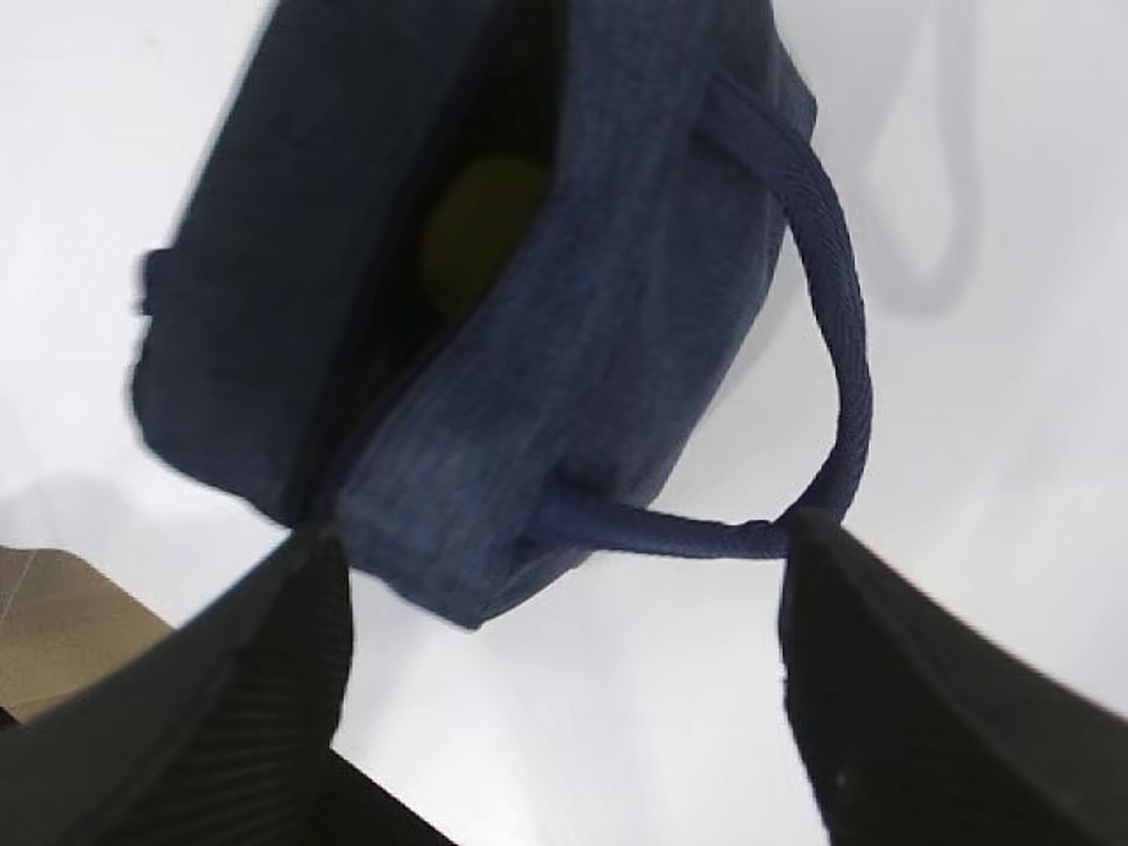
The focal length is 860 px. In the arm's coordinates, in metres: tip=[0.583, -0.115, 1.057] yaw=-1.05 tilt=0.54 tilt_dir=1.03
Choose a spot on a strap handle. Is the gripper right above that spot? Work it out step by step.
Strap handle: at (742, 124)
Where the gripper would land: (719, 469)
Offset right in the image ≈ 0.022 m
Offset up in the image ≈ 0.096 m
Image right, in the arm's axes = (cos(yaw), sin(yaw)) = (cos(-1.05), sin(-1.05)) = (0.498, -0.867)
Image up, in the arm's axes = (-sin(yaw), cos(yaw)) = (0.867, 0.498)
Move = offset right * image right + offset up * image up = 0.022 * (0.498, -0.867) + 0.096 * (0.867, 0.498) = (0.094, 0.029) m
Goal = tip + move = (0.583, -0.115) + (0.094, 0.029) = (0.677, -0.086) m
Length of the move = sqrt(0.094^2 + 0.029^2) = 0.098 m
Lined up (within 0.02 m)? 0.098 >= 0.02, so no
